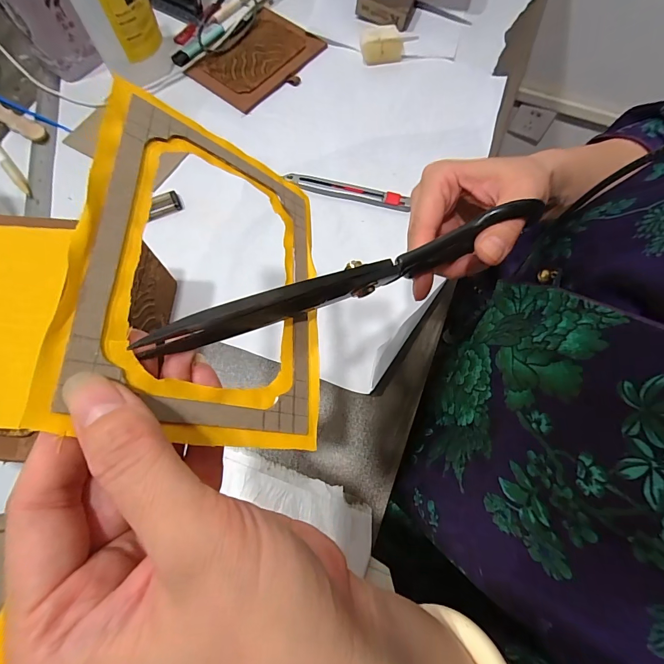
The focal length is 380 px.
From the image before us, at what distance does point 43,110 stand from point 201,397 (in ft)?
1.708

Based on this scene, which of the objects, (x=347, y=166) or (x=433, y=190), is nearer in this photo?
(x=433, y=190)

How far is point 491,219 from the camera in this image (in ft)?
0.704

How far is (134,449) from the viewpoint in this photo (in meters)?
0.103

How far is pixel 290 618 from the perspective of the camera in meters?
0.099

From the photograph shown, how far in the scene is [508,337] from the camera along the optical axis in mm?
254

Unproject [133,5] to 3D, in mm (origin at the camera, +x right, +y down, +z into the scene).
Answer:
(-207, -341, 393)

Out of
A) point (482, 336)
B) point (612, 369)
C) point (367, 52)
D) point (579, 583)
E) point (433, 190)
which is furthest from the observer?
point (367, 52)

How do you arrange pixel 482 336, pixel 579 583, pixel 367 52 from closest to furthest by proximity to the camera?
pixel 579 583 → pixel 482 336 → pixel 367 52

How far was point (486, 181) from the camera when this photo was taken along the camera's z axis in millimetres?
243

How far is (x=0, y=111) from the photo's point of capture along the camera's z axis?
44.4cm

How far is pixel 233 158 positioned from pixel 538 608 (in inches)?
10.48

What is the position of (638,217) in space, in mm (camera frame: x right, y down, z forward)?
(173, -65, 213)

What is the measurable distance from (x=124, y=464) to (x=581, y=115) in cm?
121.8

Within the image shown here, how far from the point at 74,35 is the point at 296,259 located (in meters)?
0.485

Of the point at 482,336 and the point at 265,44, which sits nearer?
the point at 482,336

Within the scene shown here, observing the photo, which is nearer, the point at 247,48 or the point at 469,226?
the point at 469,226

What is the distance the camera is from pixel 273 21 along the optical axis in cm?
50.5

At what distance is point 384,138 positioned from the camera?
450mm

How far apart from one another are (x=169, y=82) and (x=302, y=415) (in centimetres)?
49.2

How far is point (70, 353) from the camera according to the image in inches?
4.73

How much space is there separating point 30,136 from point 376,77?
16.79 inches

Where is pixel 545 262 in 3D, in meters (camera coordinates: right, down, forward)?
(0.142, -0.046, 0.250)
